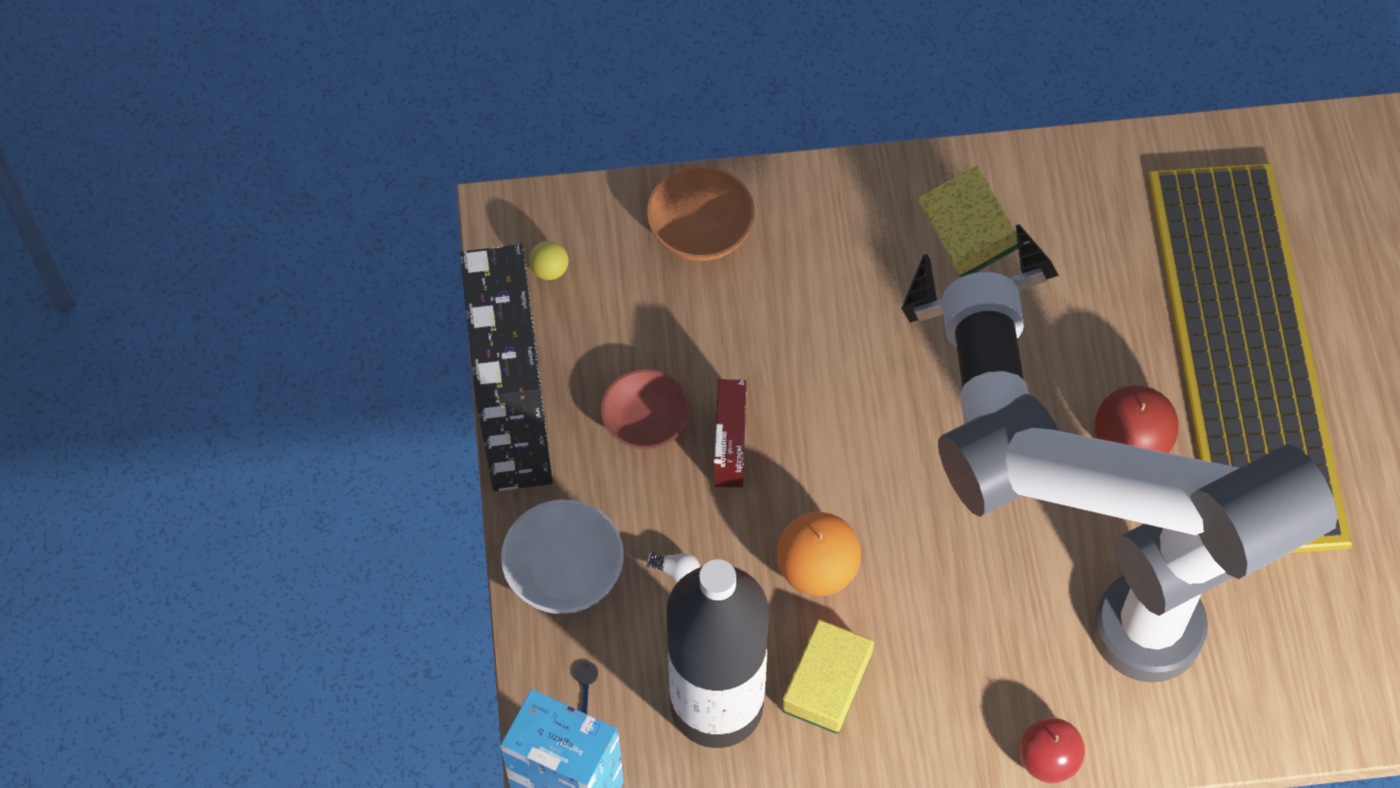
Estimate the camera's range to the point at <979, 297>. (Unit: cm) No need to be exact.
about 224 cm

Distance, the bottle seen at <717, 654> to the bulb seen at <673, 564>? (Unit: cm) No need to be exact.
about 28 cm

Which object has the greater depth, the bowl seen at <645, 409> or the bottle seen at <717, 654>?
the bowl

